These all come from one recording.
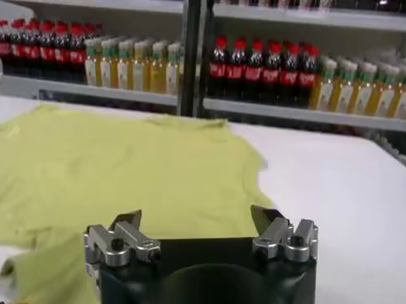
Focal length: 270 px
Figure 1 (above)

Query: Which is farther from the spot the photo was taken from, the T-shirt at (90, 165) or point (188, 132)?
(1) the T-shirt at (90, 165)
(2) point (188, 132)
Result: 2
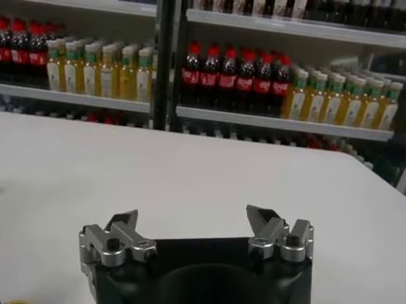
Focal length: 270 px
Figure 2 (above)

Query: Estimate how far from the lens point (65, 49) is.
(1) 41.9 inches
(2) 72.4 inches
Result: 1
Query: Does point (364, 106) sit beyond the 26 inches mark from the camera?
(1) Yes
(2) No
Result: 1
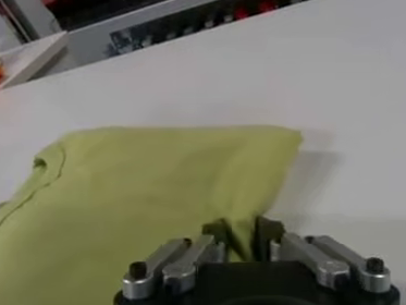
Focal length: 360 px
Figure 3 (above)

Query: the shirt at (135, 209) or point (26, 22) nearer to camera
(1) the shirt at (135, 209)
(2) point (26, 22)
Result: 1
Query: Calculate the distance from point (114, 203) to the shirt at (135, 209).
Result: 0.8 inches
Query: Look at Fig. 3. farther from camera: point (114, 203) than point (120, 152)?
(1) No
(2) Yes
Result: 1
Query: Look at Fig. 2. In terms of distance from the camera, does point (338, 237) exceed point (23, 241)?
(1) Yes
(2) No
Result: 1
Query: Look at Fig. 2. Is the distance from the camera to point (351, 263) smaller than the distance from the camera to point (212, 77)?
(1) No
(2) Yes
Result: 2
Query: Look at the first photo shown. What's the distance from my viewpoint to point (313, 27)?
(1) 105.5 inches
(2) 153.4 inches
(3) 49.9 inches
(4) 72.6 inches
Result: 3
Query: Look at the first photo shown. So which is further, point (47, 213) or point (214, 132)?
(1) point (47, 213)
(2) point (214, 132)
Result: 2
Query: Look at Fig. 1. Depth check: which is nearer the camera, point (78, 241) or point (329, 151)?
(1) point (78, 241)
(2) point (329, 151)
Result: 1
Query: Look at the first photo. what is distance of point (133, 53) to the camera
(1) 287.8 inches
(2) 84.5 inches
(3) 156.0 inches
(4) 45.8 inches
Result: 4
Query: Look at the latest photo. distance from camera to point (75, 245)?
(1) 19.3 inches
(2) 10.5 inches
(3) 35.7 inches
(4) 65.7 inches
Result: 2
